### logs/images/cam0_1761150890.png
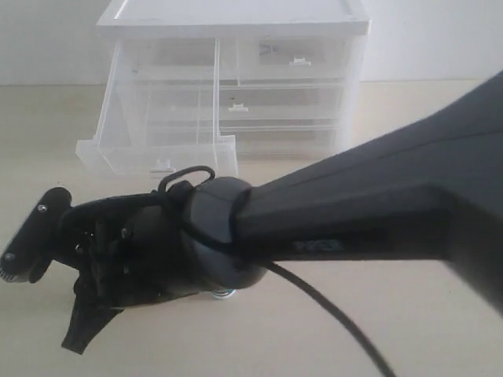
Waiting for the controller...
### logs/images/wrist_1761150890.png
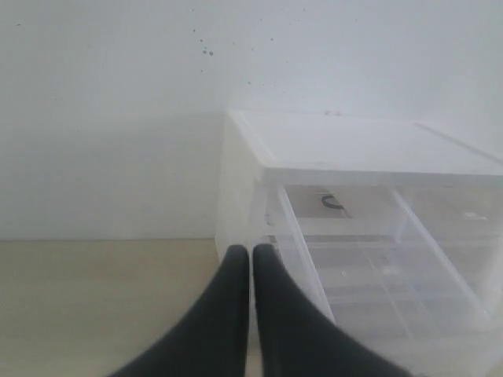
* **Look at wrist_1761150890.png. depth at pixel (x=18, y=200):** 554 mm
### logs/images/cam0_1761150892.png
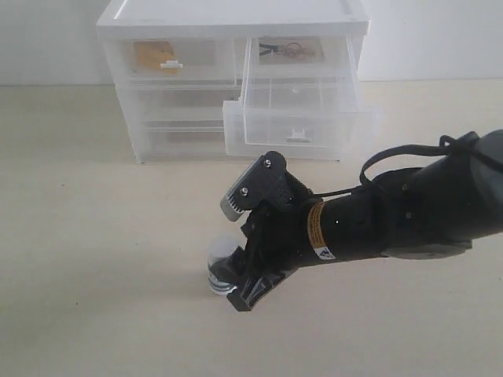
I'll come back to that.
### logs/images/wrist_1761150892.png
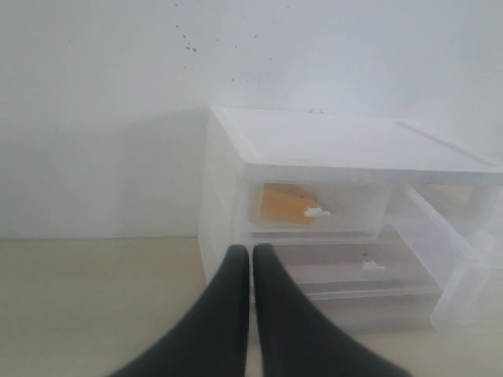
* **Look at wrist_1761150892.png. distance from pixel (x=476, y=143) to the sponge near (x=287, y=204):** 475 mm
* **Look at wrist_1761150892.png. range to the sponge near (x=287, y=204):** 416 mm
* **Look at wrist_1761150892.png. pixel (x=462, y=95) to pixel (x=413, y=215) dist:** 312 mm
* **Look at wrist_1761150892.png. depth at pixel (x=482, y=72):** 647 mm
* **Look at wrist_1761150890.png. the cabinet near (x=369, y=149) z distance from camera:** 463 mm
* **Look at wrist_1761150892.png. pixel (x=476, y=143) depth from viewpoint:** 704 mm
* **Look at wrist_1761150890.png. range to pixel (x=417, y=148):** 493 mm
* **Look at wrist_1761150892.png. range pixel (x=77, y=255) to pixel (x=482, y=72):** 697 mm
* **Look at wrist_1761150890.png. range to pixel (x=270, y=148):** 417 mm
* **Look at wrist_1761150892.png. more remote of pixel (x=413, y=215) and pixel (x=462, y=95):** Pixel (x=462, y=95)
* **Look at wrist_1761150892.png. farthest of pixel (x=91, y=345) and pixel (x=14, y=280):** Pixel (x=14, y=280)
